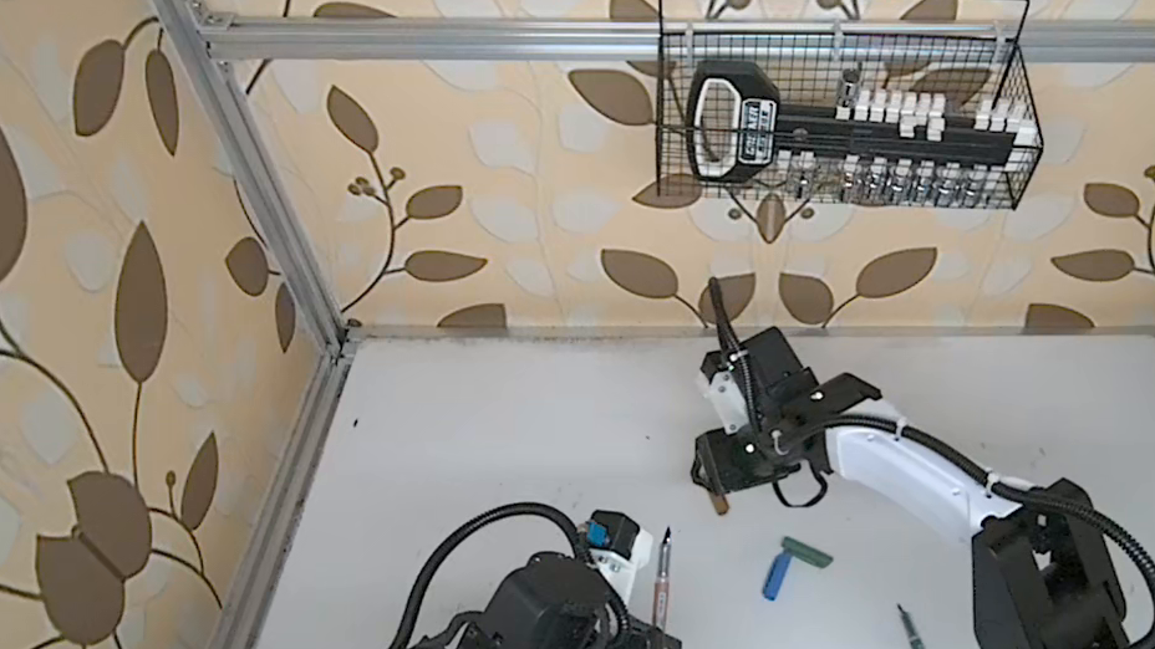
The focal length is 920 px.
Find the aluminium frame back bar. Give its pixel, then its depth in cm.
(218, 37), 93.0 cm
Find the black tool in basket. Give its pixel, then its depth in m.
(739, 123), 0.846 m
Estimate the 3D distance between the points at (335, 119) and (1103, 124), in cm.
85.8
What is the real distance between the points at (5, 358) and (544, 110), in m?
0.556
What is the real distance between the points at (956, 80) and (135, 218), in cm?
82.0
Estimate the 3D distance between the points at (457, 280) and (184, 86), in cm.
36.9
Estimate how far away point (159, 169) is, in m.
0.919
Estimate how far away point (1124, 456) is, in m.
1.104
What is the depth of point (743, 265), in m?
1.180
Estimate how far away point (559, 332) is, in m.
1.251
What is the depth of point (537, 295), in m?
1.214
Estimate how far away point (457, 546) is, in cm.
68.7
